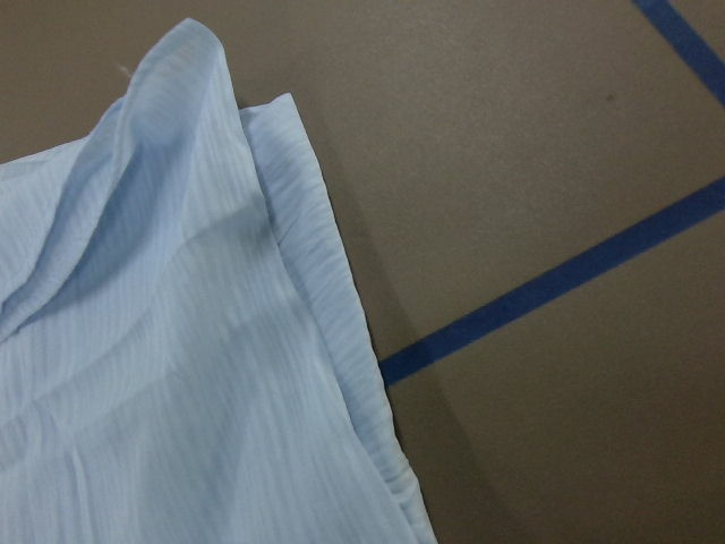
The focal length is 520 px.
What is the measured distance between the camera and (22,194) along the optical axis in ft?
0.90

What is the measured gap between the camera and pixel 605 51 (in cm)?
20.5

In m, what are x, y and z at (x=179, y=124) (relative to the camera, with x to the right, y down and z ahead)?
(-0.085, -0.067, 0.241)

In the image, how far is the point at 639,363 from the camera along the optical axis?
177mm

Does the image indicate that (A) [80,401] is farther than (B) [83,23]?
No

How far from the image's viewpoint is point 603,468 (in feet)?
0.57

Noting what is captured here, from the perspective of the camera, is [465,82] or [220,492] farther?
[465,82]

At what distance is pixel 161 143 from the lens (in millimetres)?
243

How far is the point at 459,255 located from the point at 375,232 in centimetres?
3.6

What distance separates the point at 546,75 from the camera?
0.689 feet

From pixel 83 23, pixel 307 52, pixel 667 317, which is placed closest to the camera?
pixel 667 317

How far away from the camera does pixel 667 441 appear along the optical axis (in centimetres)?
17.0

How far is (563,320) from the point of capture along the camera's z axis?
187mm

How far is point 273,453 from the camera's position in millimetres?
192

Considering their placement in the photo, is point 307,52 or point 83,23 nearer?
point 307,52

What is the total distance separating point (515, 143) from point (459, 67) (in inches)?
1.70

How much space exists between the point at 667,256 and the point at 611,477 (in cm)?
7.8

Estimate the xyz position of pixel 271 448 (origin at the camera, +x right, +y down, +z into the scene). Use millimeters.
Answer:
(-34, 66, 193)

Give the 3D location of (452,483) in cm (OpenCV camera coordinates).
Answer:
(3.1, 7.5, 18.4)

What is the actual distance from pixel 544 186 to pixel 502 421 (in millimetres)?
89

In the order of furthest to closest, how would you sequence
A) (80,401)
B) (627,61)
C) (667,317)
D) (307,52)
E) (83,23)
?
(83,23) → (307,52) → (80,401) → (627,61) → (667,317)

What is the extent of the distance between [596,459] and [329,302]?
0.11 m

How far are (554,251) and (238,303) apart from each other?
0.12m
